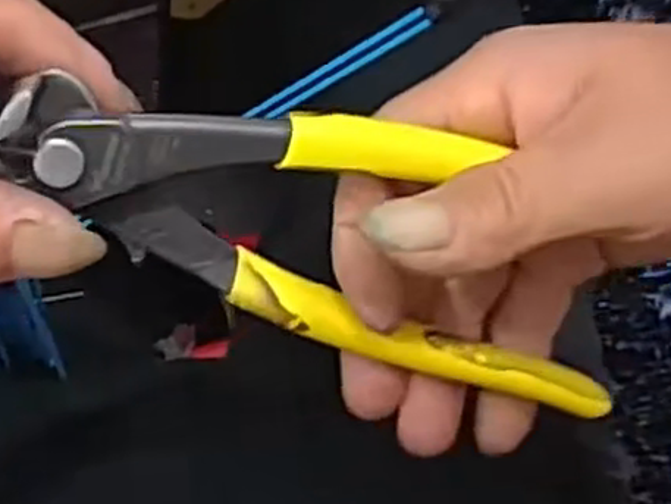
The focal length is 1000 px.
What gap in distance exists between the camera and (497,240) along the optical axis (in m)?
0.211

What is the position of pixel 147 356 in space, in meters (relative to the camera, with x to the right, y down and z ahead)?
(-0.083, 0.045, 0.442)

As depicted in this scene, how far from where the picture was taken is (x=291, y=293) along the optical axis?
23.4 centimetres

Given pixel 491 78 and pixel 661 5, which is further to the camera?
pixel 661 5

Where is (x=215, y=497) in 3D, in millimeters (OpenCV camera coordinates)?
(-51, 103, 433)

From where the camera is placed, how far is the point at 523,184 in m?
0.210

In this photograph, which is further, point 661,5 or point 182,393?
point 661,5

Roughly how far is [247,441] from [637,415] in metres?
0.551

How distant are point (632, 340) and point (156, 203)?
2.375 feet

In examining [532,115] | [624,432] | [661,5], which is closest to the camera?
[532,115]

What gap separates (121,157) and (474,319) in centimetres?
10.6

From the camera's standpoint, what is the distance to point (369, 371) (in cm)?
25.2

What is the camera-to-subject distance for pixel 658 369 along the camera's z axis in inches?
33.18

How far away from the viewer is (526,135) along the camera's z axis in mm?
224

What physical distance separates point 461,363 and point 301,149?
0.233 feet

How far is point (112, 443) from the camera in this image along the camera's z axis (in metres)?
0.436

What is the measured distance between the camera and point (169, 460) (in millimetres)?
437

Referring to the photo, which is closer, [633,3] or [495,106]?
[495,106]

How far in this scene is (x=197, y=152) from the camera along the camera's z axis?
212 mm

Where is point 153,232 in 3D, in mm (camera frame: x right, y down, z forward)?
(-41, -4, 225)

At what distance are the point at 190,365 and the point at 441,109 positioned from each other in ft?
0.798

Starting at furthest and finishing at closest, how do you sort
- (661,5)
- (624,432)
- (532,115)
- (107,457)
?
(624,432) > (661,5) > (107,457) > (532,115)

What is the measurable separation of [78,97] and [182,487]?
26.2cm
